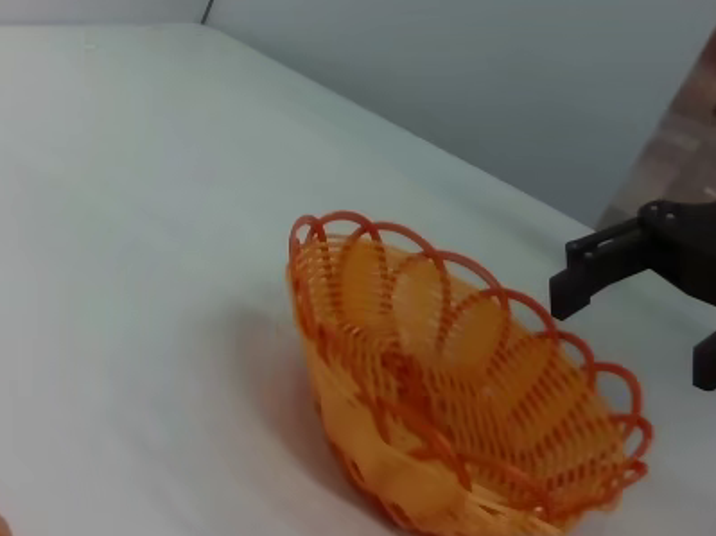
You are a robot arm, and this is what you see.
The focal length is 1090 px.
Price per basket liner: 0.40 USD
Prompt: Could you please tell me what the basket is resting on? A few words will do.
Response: On a pale, flat surface.

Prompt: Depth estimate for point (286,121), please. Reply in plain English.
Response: The image puts point (286,121) at a depth of 0.738 metres.

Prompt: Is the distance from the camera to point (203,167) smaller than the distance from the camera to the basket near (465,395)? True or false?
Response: False.

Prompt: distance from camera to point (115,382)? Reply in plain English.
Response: The camera's distance to point (115,382) comes out to 0.359 metres.

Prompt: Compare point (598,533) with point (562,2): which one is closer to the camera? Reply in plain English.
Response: Of point (598,533) and point (562,2), the camera is closer to point (598,533).

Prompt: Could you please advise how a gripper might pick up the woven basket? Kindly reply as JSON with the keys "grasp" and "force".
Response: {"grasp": "pinch the rim or side wall", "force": "gentle"}

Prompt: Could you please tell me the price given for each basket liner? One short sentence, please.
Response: Each basket liner is priced at 0.40 USD.

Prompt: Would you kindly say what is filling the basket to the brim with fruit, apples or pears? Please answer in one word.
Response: Neither

